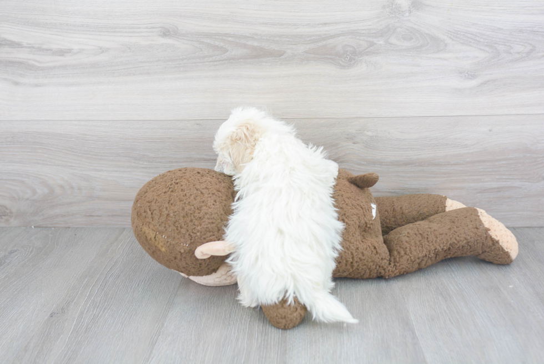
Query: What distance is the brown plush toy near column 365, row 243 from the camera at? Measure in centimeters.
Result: 64.4 centimeters or so.
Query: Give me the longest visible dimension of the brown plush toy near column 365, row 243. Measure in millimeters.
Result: I'd guess 520 millimeters.
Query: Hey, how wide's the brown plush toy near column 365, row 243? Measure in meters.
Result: The brown plush toy near column 365, row 243: about 0.220 meters.
